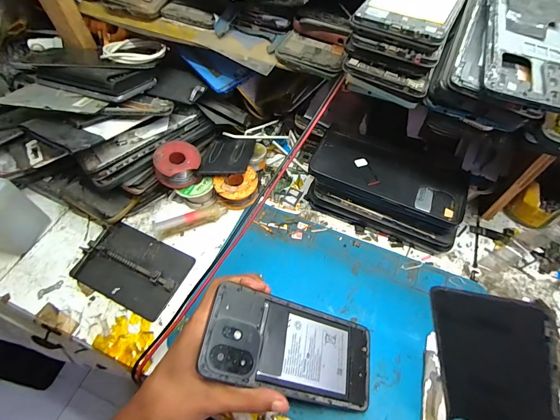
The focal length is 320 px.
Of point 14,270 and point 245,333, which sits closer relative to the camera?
point 245,333

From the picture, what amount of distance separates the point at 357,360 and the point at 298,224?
166 millimetres

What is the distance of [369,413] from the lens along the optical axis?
294 mm

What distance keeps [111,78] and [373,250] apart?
36.1cm

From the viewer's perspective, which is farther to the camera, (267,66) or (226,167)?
(226,167)

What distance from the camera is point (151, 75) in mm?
406

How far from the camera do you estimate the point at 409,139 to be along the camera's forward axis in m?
0.392

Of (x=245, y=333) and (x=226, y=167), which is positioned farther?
(x=226, y=167)

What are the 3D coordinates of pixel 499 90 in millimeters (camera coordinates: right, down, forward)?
(154, -84, 224)

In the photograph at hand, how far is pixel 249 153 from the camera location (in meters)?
0.424

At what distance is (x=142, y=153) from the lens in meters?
0.402

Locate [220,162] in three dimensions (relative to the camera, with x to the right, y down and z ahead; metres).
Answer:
(-0.073, -0.058, 0.404)

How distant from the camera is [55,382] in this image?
1.160 metres

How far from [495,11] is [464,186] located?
0.544 feet

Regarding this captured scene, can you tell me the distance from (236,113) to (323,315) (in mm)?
278

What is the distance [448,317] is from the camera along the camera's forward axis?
0.762ft

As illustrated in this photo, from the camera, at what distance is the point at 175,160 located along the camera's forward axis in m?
0.394

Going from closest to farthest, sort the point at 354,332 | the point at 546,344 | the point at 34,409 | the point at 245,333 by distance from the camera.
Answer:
the point at 546,344 < the point at 245,333 < the point at 354,332 < the point at 34,409

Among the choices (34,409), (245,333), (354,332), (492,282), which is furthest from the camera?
(34,409)

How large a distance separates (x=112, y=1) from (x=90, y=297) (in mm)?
338

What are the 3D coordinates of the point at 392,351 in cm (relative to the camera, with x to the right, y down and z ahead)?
(11.3, 14.2, 32.1)

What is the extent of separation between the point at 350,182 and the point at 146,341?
0.267 m

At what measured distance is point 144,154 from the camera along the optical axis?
0.404m
